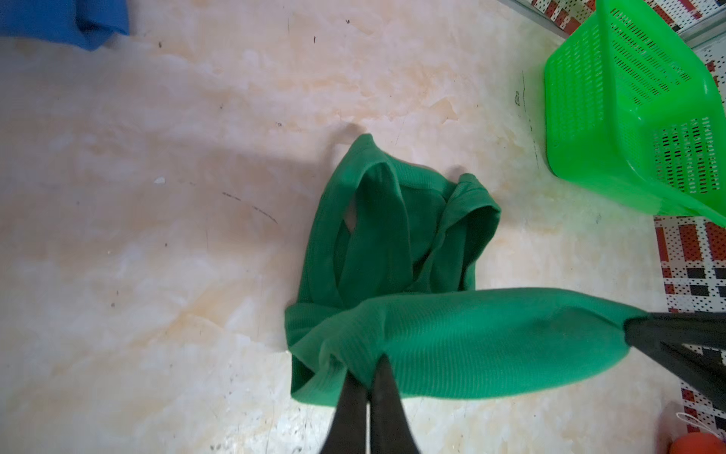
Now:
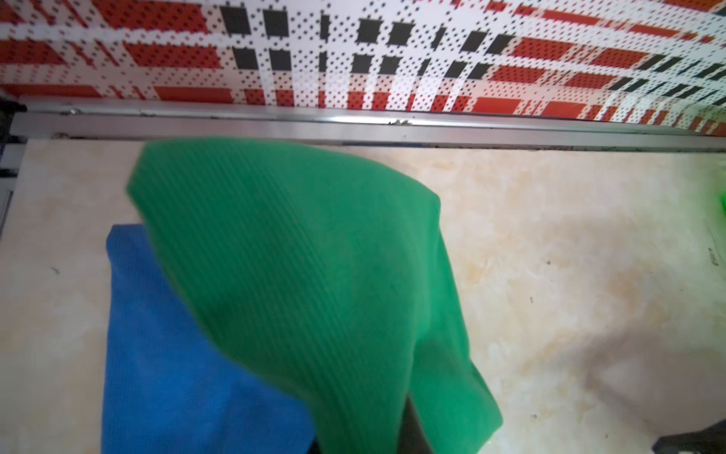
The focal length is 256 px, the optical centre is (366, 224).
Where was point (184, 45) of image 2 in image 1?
out of view
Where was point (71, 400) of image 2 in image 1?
out of view
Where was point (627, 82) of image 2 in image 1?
out of view
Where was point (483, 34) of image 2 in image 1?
out of view
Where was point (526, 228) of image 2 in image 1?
out of view
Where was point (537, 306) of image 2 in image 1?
[319, 47]
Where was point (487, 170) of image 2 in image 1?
out of view
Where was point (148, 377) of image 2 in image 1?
out of view
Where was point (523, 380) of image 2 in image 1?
[279, 94]
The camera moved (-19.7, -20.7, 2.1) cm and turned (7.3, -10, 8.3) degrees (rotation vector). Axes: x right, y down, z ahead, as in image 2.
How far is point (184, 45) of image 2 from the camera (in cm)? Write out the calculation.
In image 1: out of view, so can't triangulate
Estimated depth ≈ 21.2 cm
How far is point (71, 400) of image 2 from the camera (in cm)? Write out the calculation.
In image 1: out of view, so can't triangulate
Estimated depth ≈ 16.7 cm
